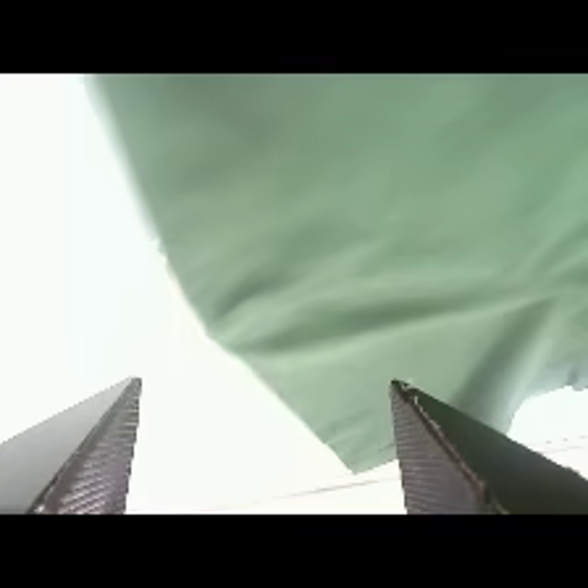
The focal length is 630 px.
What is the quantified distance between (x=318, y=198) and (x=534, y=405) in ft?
0.85

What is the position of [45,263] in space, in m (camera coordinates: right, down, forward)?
(-0.072, -0.013, 0.198)

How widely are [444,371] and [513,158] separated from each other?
0.14 metres

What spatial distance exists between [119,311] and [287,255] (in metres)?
0.06

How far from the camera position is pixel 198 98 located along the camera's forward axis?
0.551ft

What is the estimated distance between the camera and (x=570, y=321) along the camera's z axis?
323 millimetres

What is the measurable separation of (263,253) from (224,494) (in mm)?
205

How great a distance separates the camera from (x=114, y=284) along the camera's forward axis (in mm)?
212

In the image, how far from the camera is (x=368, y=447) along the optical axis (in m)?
0.38

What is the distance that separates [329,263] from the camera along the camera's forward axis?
9.29 inches

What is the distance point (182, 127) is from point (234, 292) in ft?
0.25

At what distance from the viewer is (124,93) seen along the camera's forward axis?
0.16m

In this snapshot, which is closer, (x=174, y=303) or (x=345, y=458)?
(x=174, y=303)

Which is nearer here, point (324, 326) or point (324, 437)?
point (324, 326)

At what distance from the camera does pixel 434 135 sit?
20.3cm

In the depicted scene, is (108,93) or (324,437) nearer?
(108,93)

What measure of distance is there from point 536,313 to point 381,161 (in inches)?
5.83

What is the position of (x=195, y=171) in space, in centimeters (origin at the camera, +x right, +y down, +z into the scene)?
(-2.3, -3.9, 18.6)

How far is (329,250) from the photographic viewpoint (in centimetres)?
23.1

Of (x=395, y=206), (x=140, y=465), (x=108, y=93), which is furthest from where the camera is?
(x=140, y=465)

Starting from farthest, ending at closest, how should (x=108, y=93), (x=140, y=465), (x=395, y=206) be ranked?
1. (x=140, y=465)
2. (x=395, y=206)
3. (x=108, y=93)

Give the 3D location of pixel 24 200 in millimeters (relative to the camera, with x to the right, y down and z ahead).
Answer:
(-70, -29, 178)

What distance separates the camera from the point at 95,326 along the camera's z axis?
227mm
